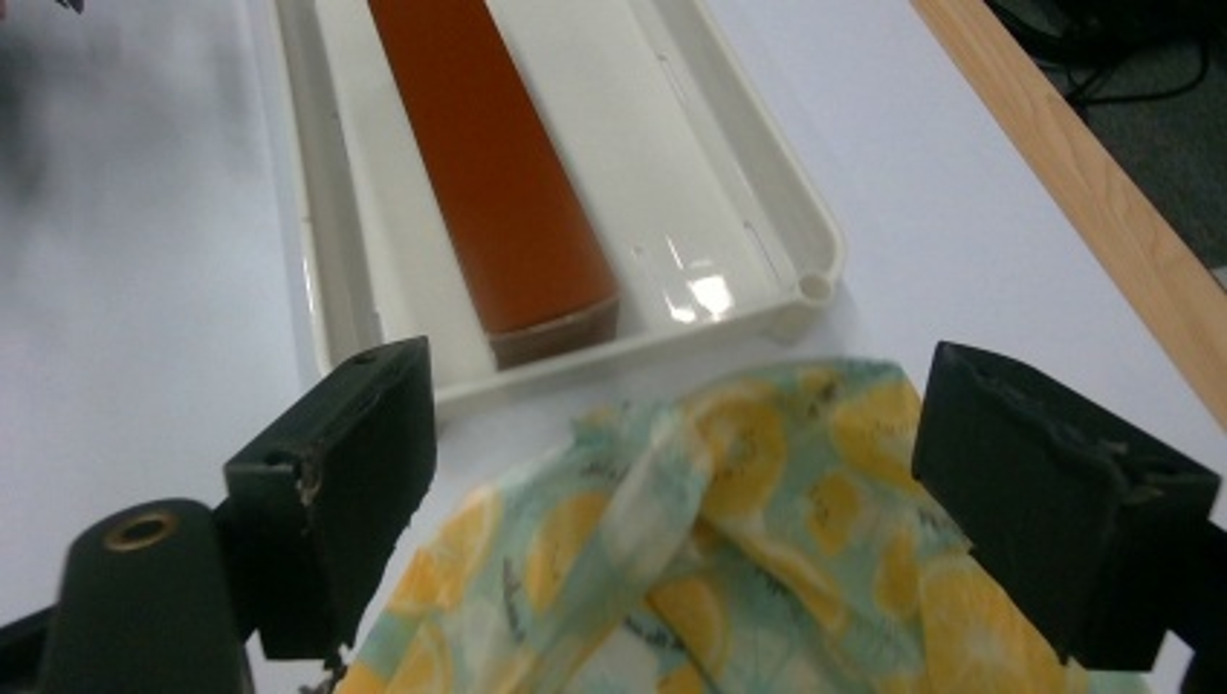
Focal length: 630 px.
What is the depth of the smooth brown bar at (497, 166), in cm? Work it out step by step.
Real size ≈ 4.5 cm
Endpoints: (436, 188), (550, 148)
Apparent size = √((550 - 436)² + (188 - 148)²) = 121 px
Depth = focal length × real size / apparent size = 630 × 4.5 / 121 = 23.4 cm
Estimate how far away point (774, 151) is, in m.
0.280
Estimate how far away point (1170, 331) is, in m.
0.317
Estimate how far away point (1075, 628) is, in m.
0.067
